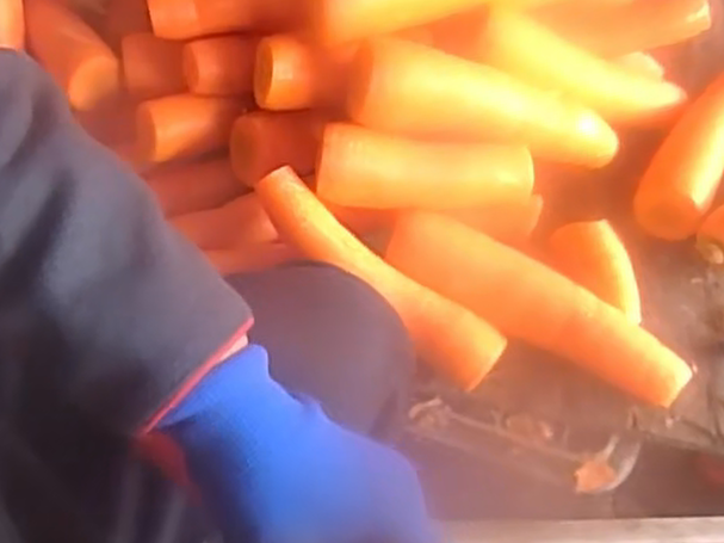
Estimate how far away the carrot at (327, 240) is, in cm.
57.7
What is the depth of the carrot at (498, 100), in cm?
60.7
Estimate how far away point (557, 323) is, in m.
0.562
